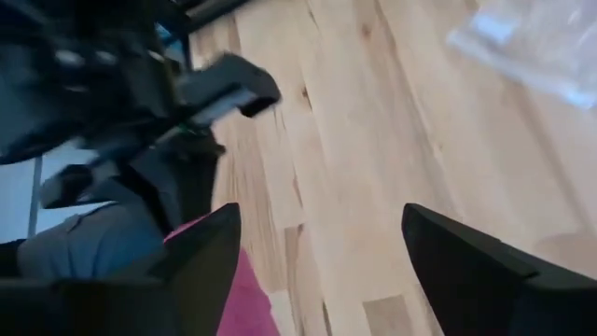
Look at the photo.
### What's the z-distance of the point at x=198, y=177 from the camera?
about 209 mm

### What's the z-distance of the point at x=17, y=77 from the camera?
about 131 mm

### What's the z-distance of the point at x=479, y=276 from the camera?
about 69 mm

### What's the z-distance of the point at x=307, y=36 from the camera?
about 452 mm

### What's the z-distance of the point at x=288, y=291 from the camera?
about 374 mm

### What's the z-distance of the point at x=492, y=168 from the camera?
about 320 mm

